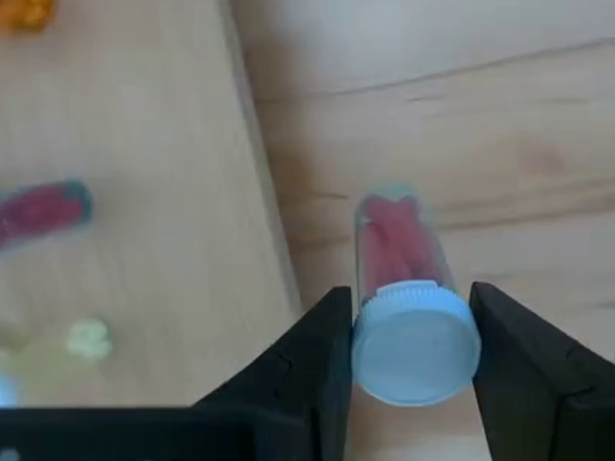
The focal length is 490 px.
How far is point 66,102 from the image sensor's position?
22.6 centimetres

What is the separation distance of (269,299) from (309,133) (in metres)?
0.084

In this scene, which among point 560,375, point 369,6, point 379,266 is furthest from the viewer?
point 369,6

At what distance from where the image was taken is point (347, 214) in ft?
0.794

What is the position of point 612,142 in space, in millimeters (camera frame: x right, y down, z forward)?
(132, -38, 196)

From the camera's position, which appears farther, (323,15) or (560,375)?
(323,15)

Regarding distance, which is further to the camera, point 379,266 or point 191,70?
point 191,70

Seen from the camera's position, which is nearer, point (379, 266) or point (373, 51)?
point (379, 266)

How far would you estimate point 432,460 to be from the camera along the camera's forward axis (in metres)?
0.260

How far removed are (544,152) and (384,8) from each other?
0.318 ft

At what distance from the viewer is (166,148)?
21.3cm

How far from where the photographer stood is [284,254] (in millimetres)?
210

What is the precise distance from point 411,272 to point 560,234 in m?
0.150

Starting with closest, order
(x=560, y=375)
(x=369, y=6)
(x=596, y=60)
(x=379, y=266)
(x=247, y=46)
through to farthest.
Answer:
(x=560, y=375)
(x=379, y=266)
(x=596, y=60)
(x=369, y=6)
(x=247, y=46)

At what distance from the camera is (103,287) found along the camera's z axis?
0.244 metres

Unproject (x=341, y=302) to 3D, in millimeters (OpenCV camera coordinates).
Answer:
(7, 14, 97)

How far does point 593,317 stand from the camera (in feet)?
0.703

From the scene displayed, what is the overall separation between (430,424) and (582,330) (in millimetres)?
94

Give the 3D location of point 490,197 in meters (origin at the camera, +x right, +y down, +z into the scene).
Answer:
(0.086, -0.015, 0.218)

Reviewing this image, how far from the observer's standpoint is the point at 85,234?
23.9 cm

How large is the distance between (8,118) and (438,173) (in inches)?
8.06

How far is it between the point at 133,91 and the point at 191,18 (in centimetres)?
4.1

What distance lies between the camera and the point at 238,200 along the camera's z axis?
20.8cm
